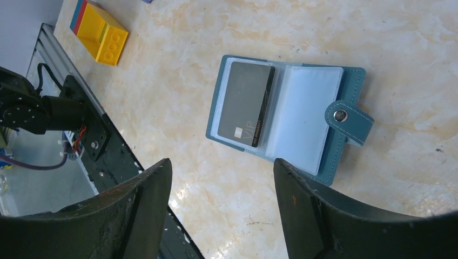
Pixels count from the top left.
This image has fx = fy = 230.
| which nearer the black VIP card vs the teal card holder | the teal card holder |
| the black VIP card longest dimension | 0.085 m |
